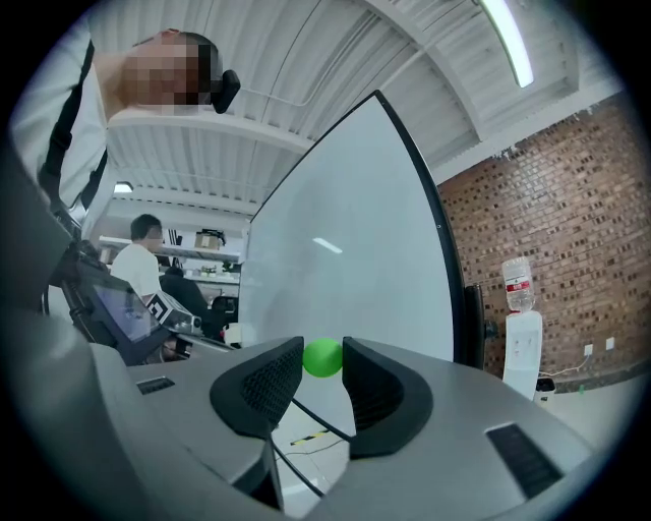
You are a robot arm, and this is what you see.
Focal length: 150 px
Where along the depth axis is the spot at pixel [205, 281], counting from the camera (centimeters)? 208.7 cm
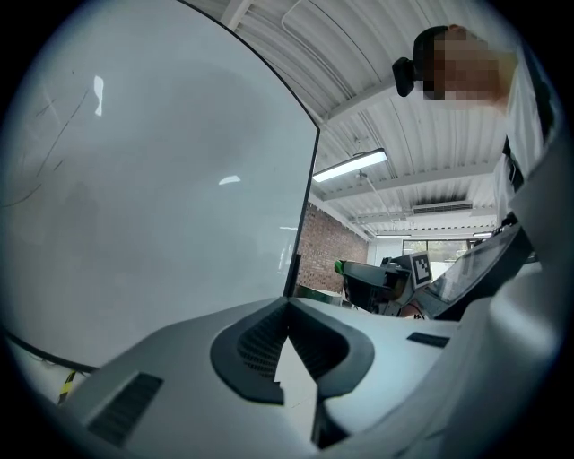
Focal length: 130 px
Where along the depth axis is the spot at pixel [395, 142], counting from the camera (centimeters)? 153.8 cm
